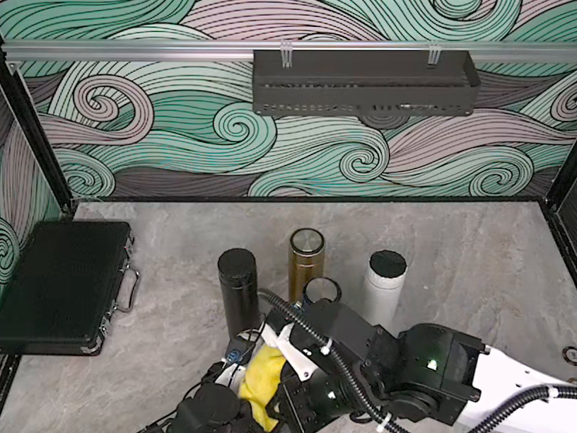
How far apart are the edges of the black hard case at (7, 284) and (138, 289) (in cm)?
24.9
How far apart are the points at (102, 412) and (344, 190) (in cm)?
72.7
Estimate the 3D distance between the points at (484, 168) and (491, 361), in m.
0.859
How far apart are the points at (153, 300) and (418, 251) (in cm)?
58.1
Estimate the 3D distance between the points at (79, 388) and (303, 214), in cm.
60.5
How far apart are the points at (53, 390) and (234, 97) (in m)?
0.667
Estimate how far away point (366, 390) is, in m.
0.478
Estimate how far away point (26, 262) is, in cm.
104.6
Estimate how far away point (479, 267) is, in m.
1.119
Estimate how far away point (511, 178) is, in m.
1.244
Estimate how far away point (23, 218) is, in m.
1.096
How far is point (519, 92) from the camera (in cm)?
106.2
